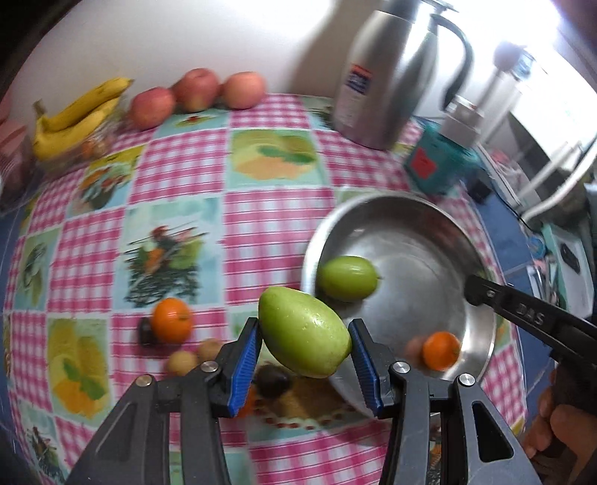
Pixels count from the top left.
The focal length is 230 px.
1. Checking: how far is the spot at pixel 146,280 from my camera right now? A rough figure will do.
About 18 centimetres from the camera.
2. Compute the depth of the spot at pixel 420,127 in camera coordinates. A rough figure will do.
39 centimetres.
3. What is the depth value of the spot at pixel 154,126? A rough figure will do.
I'd estimate 26 centimetres.
